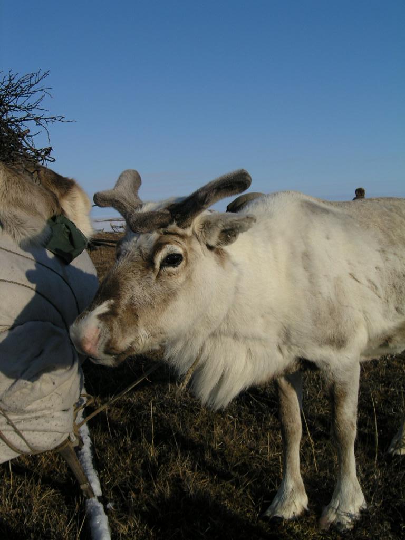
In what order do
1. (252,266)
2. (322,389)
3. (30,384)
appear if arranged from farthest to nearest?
(322,389) > (252,266) > (30,384)

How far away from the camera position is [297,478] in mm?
3555

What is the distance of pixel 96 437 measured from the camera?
13.7 feet

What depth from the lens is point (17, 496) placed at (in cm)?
338

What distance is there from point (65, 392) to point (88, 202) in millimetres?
1759

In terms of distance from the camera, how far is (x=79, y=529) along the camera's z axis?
3.10 metres

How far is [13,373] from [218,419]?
2398 millimetres

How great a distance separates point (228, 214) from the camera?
9.43ft

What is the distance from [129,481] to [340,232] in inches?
103

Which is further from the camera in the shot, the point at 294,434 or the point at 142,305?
the point at 294,434

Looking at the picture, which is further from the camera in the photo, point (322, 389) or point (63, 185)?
point (322, 389)

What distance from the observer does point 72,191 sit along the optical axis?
382 cm

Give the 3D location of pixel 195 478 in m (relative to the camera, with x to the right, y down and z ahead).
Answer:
(-0.05, 1.68, 3.61)

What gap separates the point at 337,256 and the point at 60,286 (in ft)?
6.68

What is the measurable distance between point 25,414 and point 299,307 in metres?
1.95

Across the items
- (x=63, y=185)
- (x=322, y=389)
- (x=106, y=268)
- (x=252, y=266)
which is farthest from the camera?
(x=106, y=268)

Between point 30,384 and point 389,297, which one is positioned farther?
point 389,297

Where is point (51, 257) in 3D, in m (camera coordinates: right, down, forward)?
(-1.05, -0.09, 3.12)

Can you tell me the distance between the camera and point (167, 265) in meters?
2.81

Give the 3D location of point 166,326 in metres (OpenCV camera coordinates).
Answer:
(-0.22, 0.36, 2.83)

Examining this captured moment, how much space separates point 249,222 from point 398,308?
1.72m

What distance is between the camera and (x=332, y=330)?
3248mm

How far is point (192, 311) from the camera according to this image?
2.91 metres
